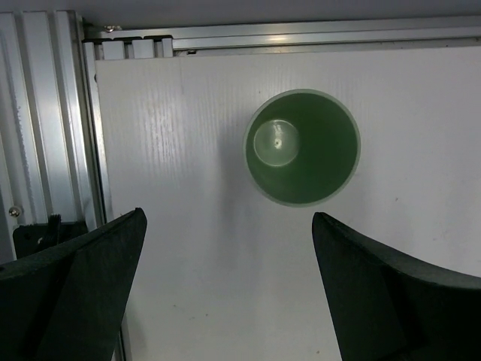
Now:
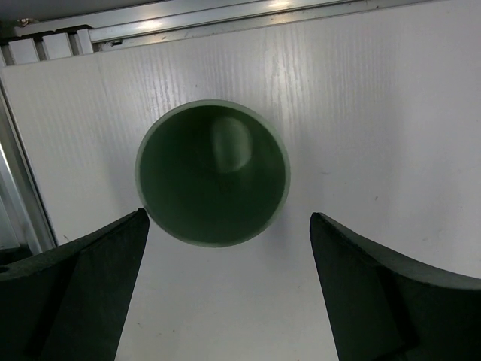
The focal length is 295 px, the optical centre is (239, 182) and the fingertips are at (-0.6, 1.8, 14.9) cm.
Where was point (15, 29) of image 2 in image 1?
[101, 34]
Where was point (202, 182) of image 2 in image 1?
[260, 169]
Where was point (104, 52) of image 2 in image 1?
[184, 57]
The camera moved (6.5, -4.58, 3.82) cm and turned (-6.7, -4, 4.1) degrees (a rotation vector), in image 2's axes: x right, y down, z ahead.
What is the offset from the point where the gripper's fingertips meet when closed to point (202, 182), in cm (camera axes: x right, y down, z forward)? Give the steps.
In image 1: (260, 169)
Lens distortion: small
Corrected for the turn = (260, 169) rotated by (6.7, 4, -4.1) degrees = (279, 132)
Shift in x = 279 - 202 = 77 px
Pixels from centre = 279 - 239 = 40 px
Depth = (focal length * move right - pixels from centre * move ahead) / shift = (295 * 6.5 - 40 * 3.82) / 77 = (1917.5 - 152.8) / 77 = 1764.7 / 77 = 22.9 cm
Right of the camera = (x - centre x) * depth / focal length = (202 - 239) * 22.9 / 295 = -2.9 cm
Down from the camera = (y - centre y) * depth / focal length = (182 - 182) * 22.9 / 295 = 0.0 cm
Offset = (right, down, depth) - fingertips = (-2.9, 0.0, 22.9) - (-0.6, 1.8, 14.9) = (-2.3, -1.8, 8.0) cm
Between the fingers? no
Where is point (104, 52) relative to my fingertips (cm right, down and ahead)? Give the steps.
In image 1: (184, 57)
Lens distortion: small
Corrected for the turn = (184, 57) rotated by (6.7, 4, -4.1) degrees = (192, 20)
Shift in x = 192 - 104 = 88 px
Pixels from centre = 192 - 239 = -47 px
Depth = (focal length * move right - pixels from centre * move ahead) / shift = (295 * 6.5 - (-47) * 3.82) / 88 = (1917.5 - (-179.54)) / 88 = 2097.04 / 88 = 23.8 cm
Right of the camera ≈ -11.1 cm
Down from the camera ≈ -10.7 cm
Offset = (right, down, depth) - fingertips = (-11.1, -10.7, 23.8) - (-0.6, 1.8, 14.9) = (-10.5, -12.5, 8.9) cm
Between the fingers? no
